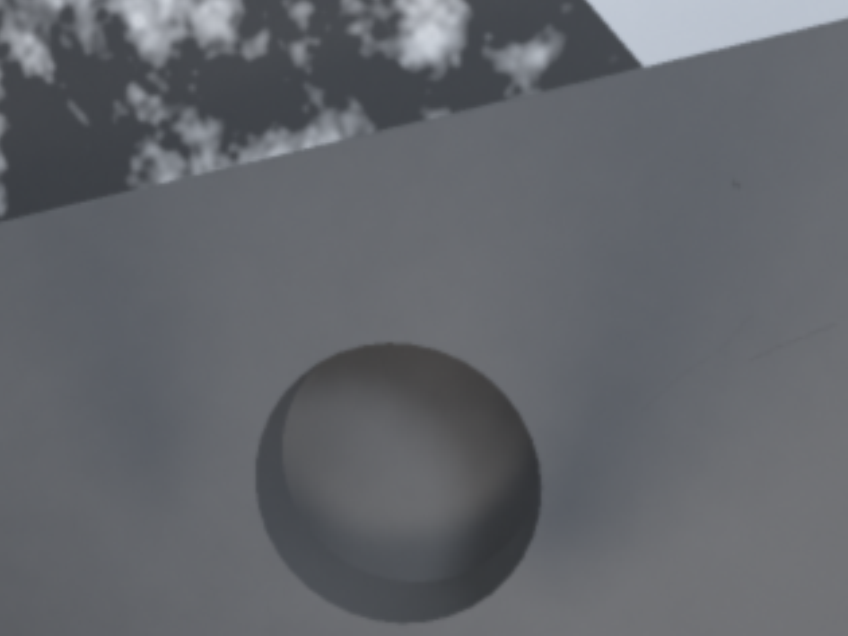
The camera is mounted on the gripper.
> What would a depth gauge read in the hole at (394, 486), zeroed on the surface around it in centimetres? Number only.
1.4
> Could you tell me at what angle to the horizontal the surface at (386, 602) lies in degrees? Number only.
90
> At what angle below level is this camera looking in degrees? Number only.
81
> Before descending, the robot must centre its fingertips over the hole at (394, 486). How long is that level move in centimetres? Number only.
2.2
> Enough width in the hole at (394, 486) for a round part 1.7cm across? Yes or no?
Yes
